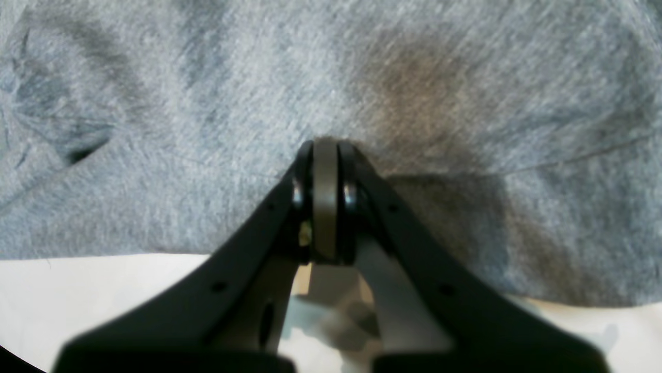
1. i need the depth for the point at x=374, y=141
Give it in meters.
0.121 m
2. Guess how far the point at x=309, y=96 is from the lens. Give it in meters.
0.130 m
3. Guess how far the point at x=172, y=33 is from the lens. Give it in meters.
0.135 m
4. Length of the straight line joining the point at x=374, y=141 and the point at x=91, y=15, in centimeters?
15.7 cm
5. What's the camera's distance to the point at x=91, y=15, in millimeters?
142 mm
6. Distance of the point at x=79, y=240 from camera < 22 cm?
yes
